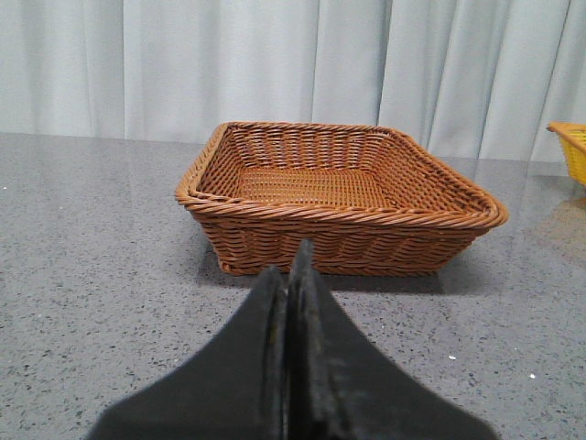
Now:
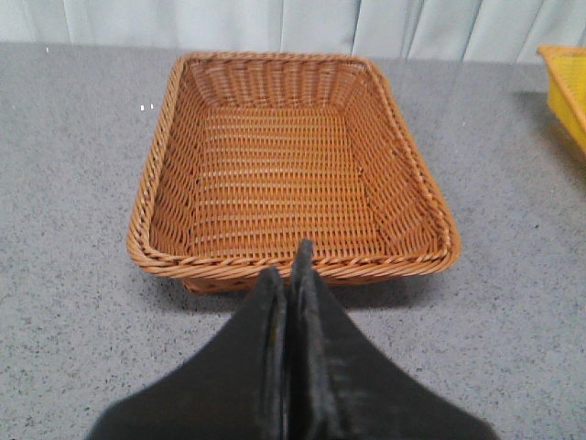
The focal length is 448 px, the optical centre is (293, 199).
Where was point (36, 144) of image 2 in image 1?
[85, 185]
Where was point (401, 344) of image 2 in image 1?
[459, 319]
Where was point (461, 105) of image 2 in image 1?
[484, 180]
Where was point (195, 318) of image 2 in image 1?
[232, 291]
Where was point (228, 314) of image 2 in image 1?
hidden
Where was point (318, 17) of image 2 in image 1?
[343, 117]
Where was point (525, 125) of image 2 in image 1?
[550, 192]
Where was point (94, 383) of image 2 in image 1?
[122, 330]
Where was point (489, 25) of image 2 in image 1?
[498, 126]
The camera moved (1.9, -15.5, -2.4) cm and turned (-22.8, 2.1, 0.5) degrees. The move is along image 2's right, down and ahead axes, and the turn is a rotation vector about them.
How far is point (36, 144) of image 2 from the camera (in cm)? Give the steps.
In image 1: (85, 185)
Lens distortion: small
With the camera's turn undone = (85, 185) rotated by (22.8, -2.1, -0.5) degrees = (42, -6)
Disparity in y = -6 − 144 = -150 px
Pixels from centre = -6 − 199 = -205 px
Depth = (focal length × move down − pixels from centre × move ahead) ÷ disparity = (448 × (-15.5) − (-205) × (-2.4)) ÷ (-150) = (-6944 − 492) ÷ (-150) = -7436 ÷ (-150) = 49.6 cm
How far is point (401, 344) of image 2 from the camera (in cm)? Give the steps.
In image 1: (459, 319)
Lens distortion: small
With the camera's turn undone = (459, 319) rotated by (22.8, -2.1, -0.5) degrees = (437, 136)
Disparity in y = 136 − 344 = -208 px
Pixels from centre = 136 − 199 = -63 px
Depth = (focal length × move down − pixels from centre × move ahead) ÷ disparity = (448 × (-15.5) − (-63) × (-2.4)) ÷ (-208) = (-6944 − 151.2) ÷ (-208) = -7095.2 ÷ (-208) = 34.1 cm
